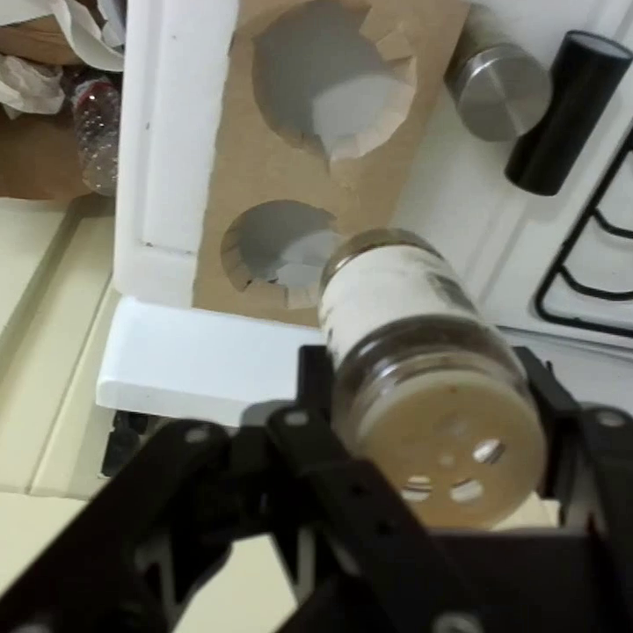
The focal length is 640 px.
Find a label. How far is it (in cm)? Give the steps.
Position in the image: (396, 284)
Opposite edges: (319, 318), (456, 278)
Size in the image = sqrt((456 - 319)**2 + (318 - 278)**2) = 143 px
True size ~ 3.9 cm
Distance = focal length * true size / size in the image = 640 * 3.9 / 143 = 17.5 cm
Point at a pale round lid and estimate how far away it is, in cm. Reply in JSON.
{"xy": [450, 438], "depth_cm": 13.3}
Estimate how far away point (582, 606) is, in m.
0.082
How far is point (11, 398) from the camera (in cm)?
54.0
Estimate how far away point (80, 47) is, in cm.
50.7
